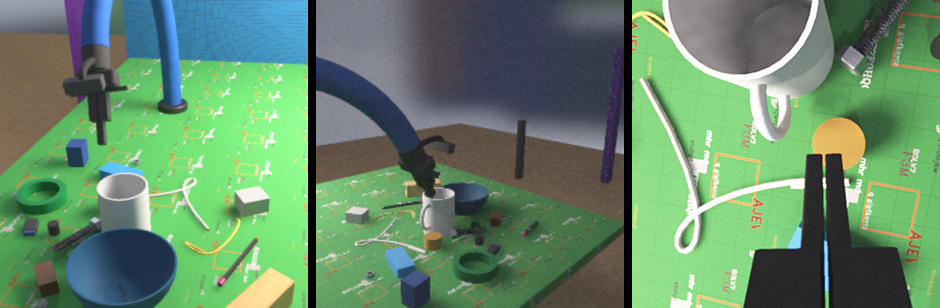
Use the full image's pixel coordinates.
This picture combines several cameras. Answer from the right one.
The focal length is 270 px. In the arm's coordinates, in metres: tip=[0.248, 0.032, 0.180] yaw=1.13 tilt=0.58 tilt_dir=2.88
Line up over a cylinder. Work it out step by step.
Cylinder: at (839, 140)
Spot straight below the gripper: (838, 147)
Error right in the image ≈ 0.001 m
Error up in the image ≈ 0.005 m
Image right, in the arm's axes = (cos(yaw), sin(yaw)) = (cos(1.13), sin(1.13)) = (0.427, 0.904)
Image up, in the arm's axes = (-sin(yaw), cos(yaw)) = (-0.904, 0.427)
Move = error right × image right + error up × image up = 0.001 × (0.427, 0.904) + 0.005 × (-0.904, 0.427) = (-0.004, 0.003) m
Target = tip + move = (0.248, 0.032) + (-0.004, 0.003) = (0.244, 0.035) m
Length of the move = √((-0.004)² + 0.003²) = 0.005 m
Lined up before the move (within 0.02 m)? 0.005 < 0.02, so yes
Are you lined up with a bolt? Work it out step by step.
Bolt: at (883, 21)
Spot straight below the gripper: (838, 147)
Error right in the image ≈ 0.038 m
Error up in the image ≈ 0.103 m
Image right, in the arm's axes = (cos(yaw), sin(yaw)) = (cos(1.13), sin(1.13)) = (0.427, 0.904)
Image up, in the arm's axes = (-sin(yaw), cos(yaw)) = (-0.904, 0.427)
Move = error right × image right + error up × image up = 0.038 × (0.427, 0.904) + 0.103 × (-0.904, 0.427) = (-0.077, 0.078) m
Target = tip + move = (0.248, 0.032) + (-0.077, 0.078) = (0.171, 0.110) m
Length of the move = √((-0.077)² + 0.078²) = 0.110 m
Lined up (within 0.02 m)? 0.110 ≥ 0.02, so no
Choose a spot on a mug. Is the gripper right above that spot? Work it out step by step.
Mug: at (751, 13)
Spot straight below the gripper: (838, 147)
Error right in the image ≈ -0.077 m
Error up in the image ≈ 0.119 m
Image right, in the arm's axes = (cos(yaw), sin(yaw)) = (cos(1.13), sin(1.13)) = (0.427, 0.904)
Image up, in the arm's axes = (-sin(yaw), cos(yaw)) = (-0.904, 0.427)
Move = error right × image right + error up × image up = -0.077 × (0.427, 0.904) + 0.119 × (-0.904, 0.427) = (-0.140, -0.019) m
Target = tip + move = (0.248, 0.032) + (-0.140, -0.019) = (0.108, 0.013) m
Length of the move = √((-0.140)² + (-0.019)²) = 0.141 m
Lined up (within 0.02 m)? 0.141 ≥ 0.02, so no
